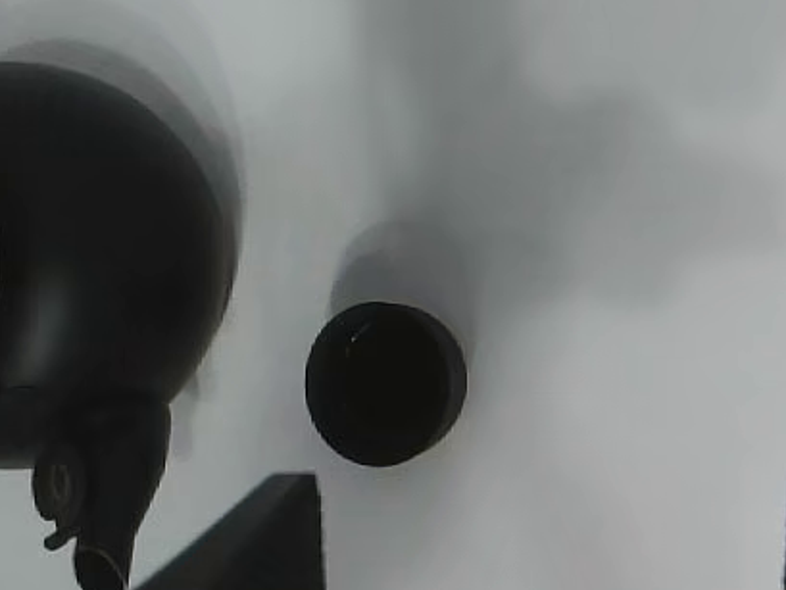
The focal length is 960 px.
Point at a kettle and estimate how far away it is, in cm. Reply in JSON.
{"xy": [75, 243], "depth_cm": 27.1}
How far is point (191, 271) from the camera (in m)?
0.29
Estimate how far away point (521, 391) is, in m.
0.31
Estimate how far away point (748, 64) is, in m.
0.29
